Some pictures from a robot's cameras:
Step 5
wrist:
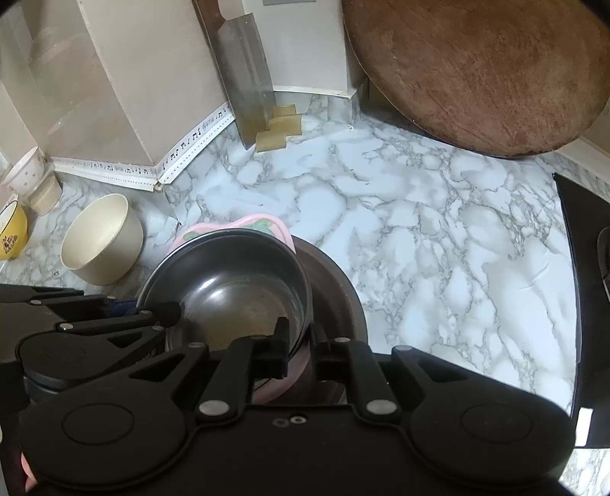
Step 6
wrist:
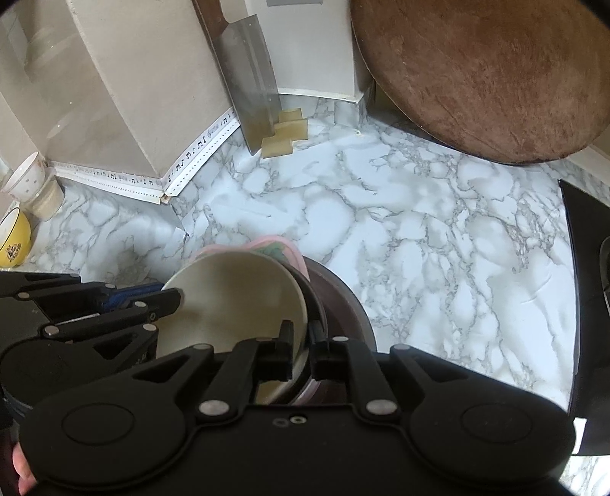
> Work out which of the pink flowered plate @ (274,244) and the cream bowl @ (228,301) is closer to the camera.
The nearer one is the cream bowl.
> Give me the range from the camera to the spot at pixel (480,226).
Its depth is about 289 mm.
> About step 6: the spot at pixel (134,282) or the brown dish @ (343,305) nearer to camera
Pretty sure it's the brown dish @ (343,305).
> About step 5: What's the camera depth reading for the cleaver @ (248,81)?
Maybe 339 mm.
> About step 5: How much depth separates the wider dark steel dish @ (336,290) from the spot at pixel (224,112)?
Looks like 167 mm.
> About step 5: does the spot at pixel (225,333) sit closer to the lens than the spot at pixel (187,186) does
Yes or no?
Yes.
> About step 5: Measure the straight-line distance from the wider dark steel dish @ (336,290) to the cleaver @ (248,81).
Roughly 327 mm in a straight line.
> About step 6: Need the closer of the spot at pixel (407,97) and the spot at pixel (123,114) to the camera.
The spot at pixel (123,114) is closest.
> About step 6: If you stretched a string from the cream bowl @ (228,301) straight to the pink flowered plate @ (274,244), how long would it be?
Around 59 mm.
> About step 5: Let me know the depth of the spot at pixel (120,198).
296 mm.
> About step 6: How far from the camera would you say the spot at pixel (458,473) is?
Somewhere near 33 mm.
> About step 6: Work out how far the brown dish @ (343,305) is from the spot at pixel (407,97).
301 mm
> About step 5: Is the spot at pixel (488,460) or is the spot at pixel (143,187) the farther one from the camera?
It would be the spot at pixel (143,187).
